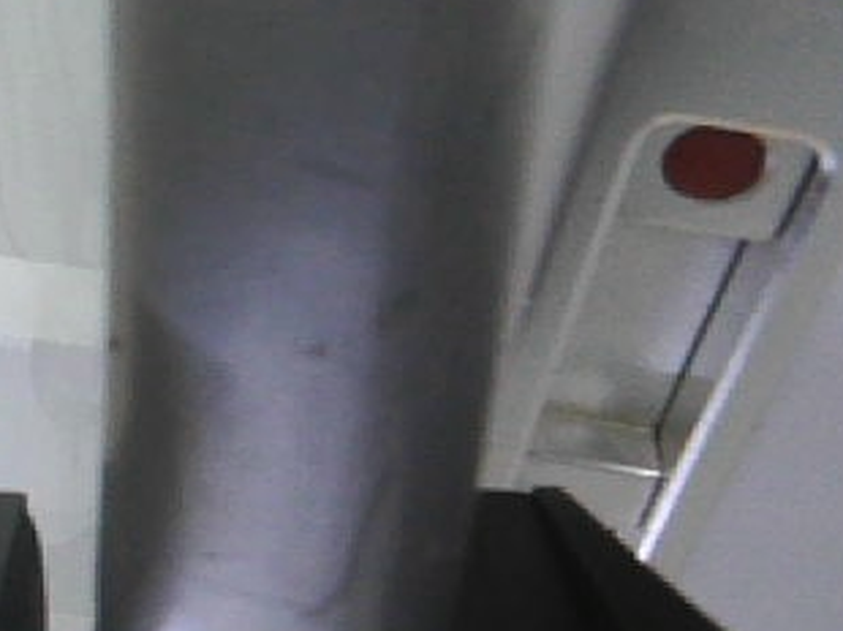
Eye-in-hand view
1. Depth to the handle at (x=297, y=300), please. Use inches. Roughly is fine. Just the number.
3
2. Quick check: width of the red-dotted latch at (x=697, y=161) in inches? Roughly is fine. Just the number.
1
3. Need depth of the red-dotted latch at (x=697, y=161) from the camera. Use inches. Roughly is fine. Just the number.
7
